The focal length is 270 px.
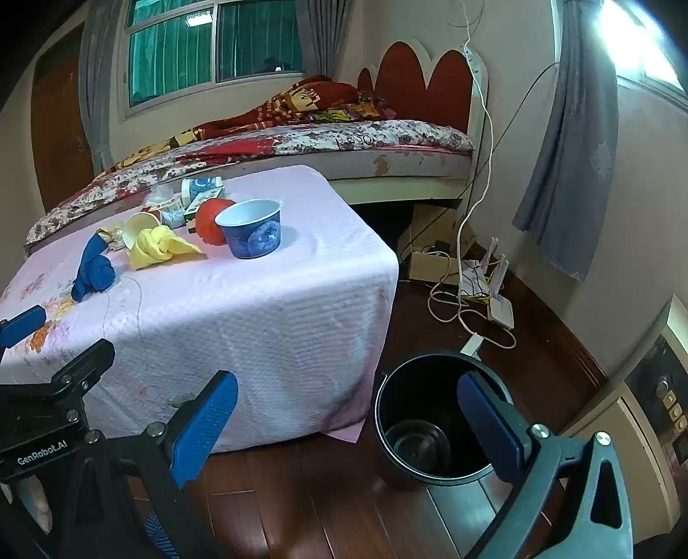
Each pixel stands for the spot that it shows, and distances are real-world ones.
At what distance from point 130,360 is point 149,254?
5.89 inches

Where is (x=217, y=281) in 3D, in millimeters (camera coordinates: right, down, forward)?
(-149, -17, 279)

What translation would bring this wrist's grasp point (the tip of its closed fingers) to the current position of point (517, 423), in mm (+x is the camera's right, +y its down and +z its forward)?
(56, 6, -62)

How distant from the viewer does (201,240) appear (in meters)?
0.360

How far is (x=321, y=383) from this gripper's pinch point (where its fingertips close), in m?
0.291

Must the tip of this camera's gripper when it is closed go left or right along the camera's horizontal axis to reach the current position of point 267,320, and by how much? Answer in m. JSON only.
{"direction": "left", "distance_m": 0.090}

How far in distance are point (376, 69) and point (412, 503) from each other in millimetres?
2247

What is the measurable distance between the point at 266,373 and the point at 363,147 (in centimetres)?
74.5

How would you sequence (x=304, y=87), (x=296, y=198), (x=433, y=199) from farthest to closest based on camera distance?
(x=304, y=87)
(x=433, y=199)
(x=296, y=198)

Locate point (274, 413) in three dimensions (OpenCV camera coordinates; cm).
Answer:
(-12.5, 20.4, 41.3)

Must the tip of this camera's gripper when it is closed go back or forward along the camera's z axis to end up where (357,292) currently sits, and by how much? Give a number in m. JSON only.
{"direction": "forward", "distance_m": 0.179}

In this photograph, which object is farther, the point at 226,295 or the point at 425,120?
the point at 425,120

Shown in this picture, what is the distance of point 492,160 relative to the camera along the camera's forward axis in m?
0.865

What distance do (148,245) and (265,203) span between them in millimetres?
175

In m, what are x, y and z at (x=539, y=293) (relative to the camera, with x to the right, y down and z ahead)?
(0.728, -0.011, 0.803)

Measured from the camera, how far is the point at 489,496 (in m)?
0.404

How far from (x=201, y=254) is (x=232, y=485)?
0.492m

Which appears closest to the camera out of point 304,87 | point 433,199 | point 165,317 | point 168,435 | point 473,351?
point 168,435

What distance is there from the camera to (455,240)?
1062mm

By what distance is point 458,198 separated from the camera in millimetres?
1031

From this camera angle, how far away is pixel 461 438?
0.482 metres

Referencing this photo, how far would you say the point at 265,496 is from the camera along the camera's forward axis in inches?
16.73

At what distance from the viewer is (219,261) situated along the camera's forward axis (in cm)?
31.0

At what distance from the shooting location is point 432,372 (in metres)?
0.466

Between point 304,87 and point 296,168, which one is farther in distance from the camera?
point 304,87

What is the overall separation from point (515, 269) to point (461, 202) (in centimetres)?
38.4

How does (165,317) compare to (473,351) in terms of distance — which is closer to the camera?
(165,317)
